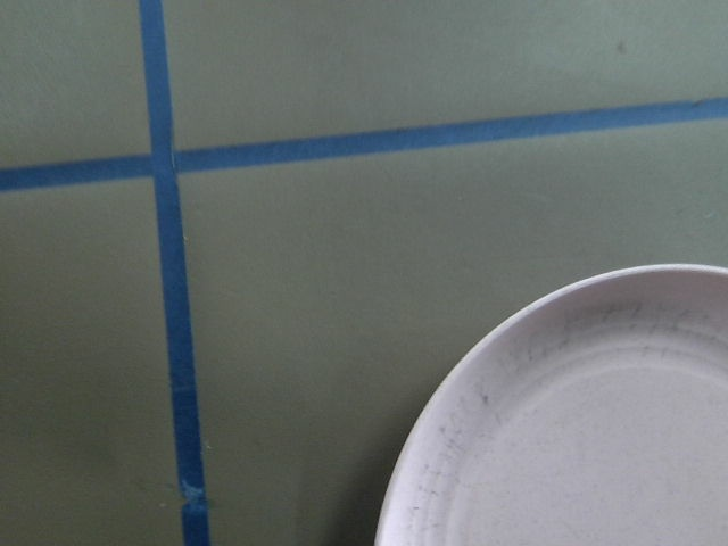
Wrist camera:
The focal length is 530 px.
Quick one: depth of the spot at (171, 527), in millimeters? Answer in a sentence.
In camera coordinates, the spot at (171, 527) has a depth of 203 mm.
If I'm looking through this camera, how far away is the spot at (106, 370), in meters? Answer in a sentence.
The spot at (106, 370) appears at a camera distance of 0.209 m.
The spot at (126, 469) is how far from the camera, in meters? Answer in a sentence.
From the viewpoint of this photo, the spot at (126, 469) is 0.205 m away.
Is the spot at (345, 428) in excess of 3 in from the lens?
Yes.
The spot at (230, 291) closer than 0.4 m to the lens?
Yes.
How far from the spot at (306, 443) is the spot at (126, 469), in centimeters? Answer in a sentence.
A straight line from the spot at (126, 469) to the spot at (306, 443) would be 7.0 cm long.
